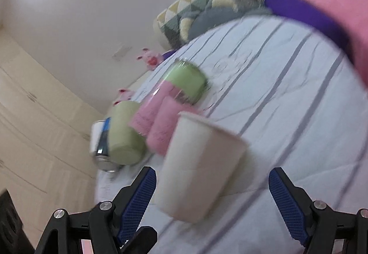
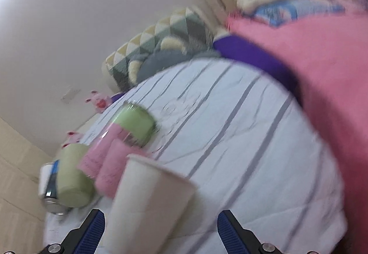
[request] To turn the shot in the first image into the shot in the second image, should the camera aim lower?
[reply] no
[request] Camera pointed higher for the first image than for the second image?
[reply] no
